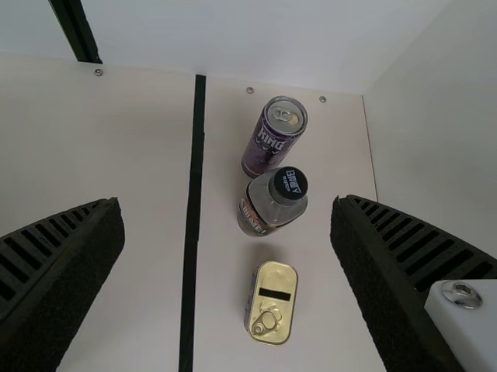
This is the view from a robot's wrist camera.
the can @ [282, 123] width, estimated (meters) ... 0.053
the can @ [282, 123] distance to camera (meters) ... 0.363
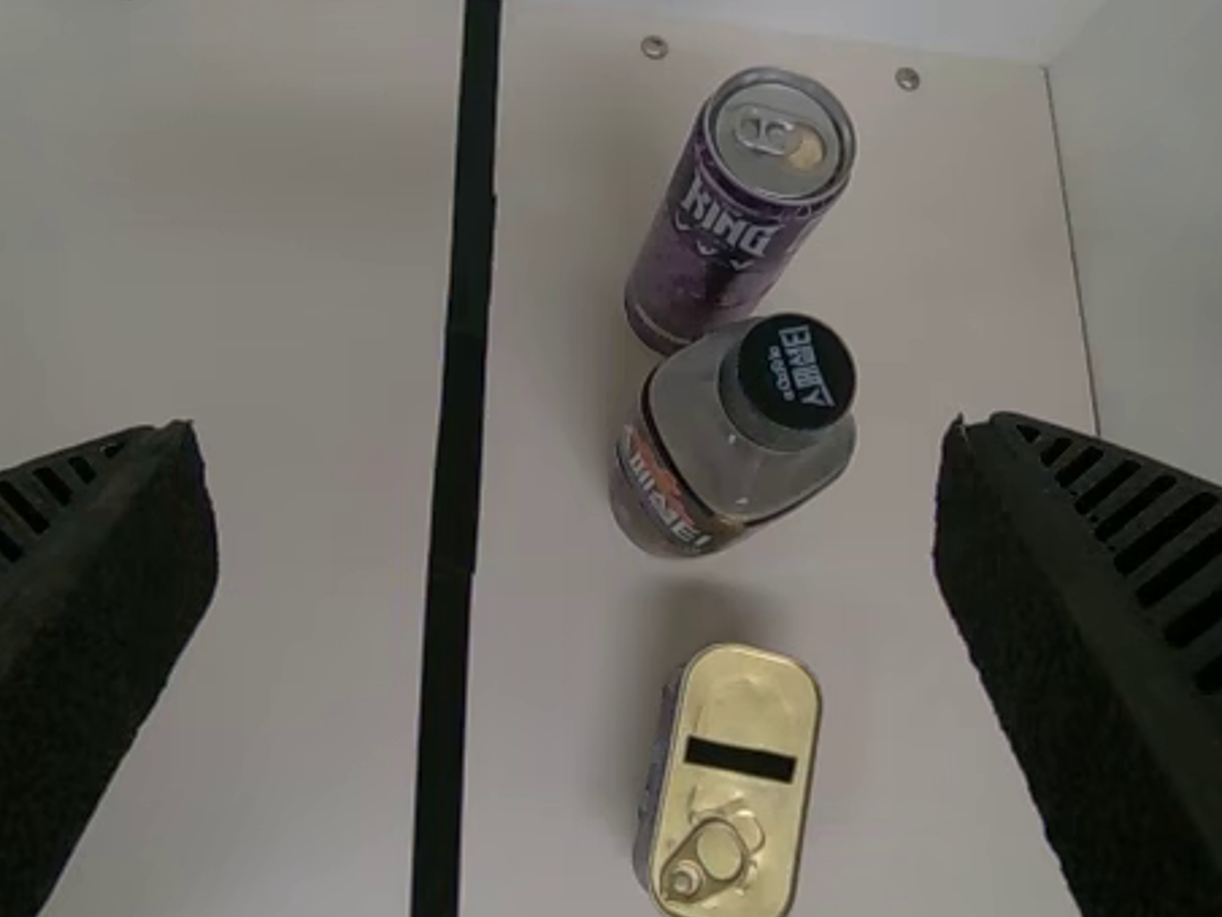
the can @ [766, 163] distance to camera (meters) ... 0.363
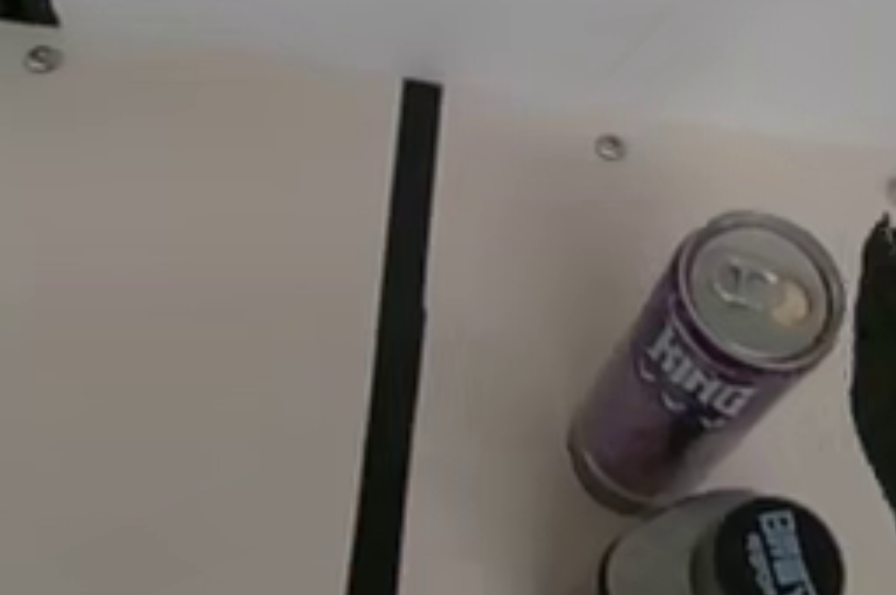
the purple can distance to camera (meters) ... 0.428
